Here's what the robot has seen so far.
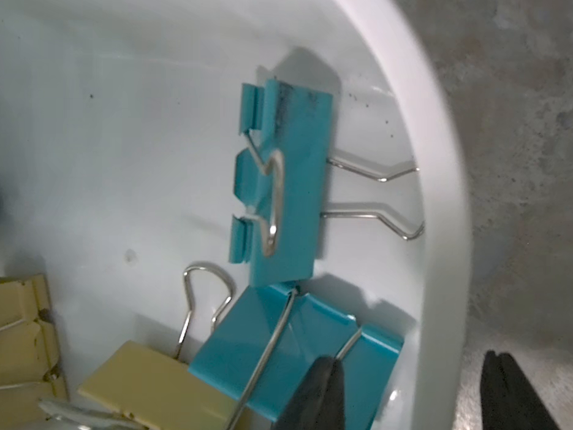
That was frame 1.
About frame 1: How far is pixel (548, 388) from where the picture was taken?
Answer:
105 mm
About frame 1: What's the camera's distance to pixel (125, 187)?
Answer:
177 mm
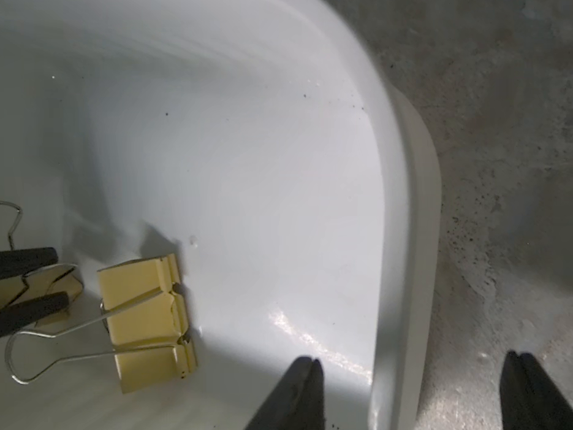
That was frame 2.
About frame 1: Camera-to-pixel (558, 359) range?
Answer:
103 mm
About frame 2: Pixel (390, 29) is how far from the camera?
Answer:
147 mm
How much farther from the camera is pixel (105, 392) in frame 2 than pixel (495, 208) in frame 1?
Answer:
113 mm
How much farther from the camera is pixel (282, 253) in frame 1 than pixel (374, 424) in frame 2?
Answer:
47 mm
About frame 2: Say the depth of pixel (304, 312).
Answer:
171 mm
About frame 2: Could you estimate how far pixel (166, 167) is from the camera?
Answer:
205 mm
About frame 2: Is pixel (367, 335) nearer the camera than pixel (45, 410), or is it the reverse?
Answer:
pixel (367, 335)
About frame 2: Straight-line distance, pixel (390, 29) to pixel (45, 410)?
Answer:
213 mm
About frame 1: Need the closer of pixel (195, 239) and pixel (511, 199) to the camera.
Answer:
pixel (511, 199)
